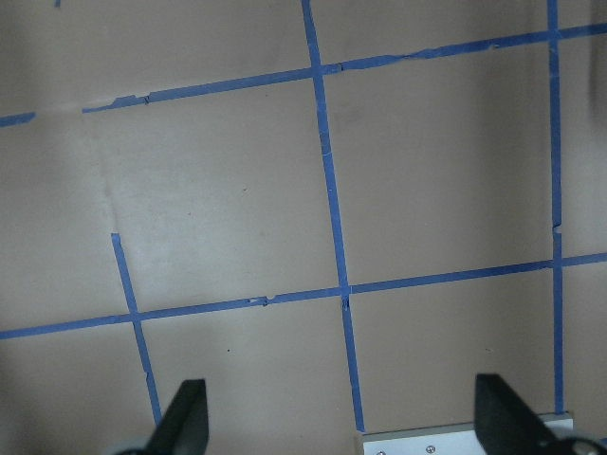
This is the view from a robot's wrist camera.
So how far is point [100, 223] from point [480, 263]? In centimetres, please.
42.7 cm
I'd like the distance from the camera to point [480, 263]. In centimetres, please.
49.0 cm
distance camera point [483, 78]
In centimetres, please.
44.6 cm
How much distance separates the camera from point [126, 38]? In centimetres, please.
44.4 cm
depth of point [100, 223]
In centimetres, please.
48.8 cm
